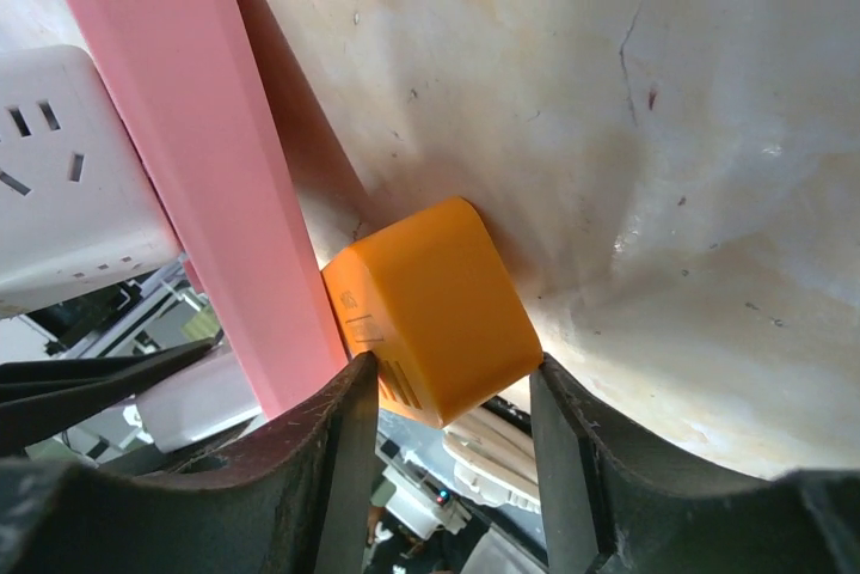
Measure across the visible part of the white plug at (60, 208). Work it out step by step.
Physical span ≈ 6.7 cm
Endpoints: (33, 50), (75, 296)
Span in the image = √((75 − 33)² + (296 − 50)²) = 250 px
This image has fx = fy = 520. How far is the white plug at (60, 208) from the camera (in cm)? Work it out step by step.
Depth = focal length × physical span ÷ span in the image = 520 × 6.7 ÷ 250 = 13.9 cm
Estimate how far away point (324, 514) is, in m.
0.082
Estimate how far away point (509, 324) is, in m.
0.119
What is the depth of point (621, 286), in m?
0.113
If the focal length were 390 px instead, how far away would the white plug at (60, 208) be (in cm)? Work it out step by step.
Depth = focal length × physical span ÷ span in the image = 390 × 6.7 ÷ 250 = 10.5 cm
